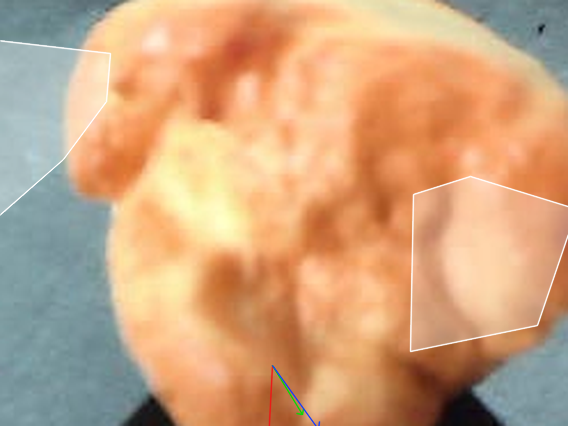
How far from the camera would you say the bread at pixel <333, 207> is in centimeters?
8.0 centimeters
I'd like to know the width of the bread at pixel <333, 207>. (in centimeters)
4.4 centimeters
